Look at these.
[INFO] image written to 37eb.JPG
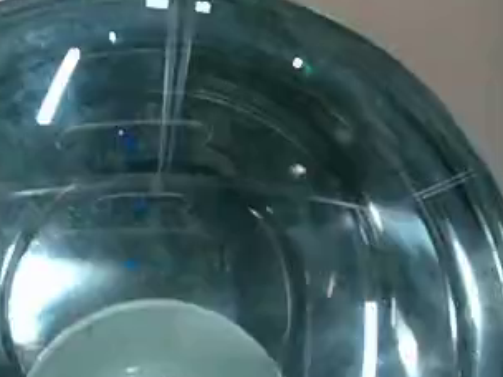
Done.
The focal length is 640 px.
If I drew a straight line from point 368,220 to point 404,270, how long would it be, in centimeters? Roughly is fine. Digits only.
2
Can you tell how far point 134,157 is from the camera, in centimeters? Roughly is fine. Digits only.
22
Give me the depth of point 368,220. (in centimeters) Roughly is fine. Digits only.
21
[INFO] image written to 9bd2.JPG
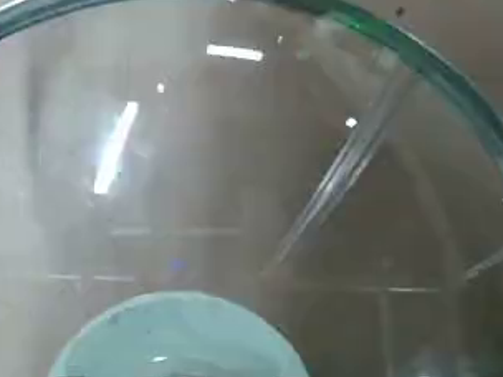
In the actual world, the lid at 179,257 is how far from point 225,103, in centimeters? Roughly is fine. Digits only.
7
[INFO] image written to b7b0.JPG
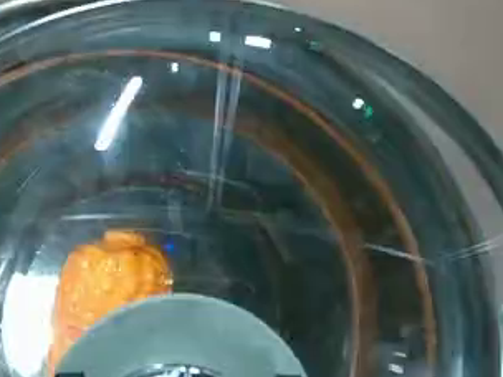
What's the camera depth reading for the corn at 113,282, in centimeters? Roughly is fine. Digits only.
23
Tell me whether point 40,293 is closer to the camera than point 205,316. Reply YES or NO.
NO.
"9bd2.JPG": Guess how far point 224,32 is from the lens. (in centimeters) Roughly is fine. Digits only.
22
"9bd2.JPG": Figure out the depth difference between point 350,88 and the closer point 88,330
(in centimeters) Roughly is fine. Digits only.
8
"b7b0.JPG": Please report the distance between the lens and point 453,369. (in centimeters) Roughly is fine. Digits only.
21
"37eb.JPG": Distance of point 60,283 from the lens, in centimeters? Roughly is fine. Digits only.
23
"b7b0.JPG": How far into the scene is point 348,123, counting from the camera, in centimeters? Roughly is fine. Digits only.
21
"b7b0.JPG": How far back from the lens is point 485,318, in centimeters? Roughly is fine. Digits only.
20
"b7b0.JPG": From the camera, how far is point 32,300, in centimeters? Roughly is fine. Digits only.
22
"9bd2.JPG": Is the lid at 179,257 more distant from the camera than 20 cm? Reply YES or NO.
YES.
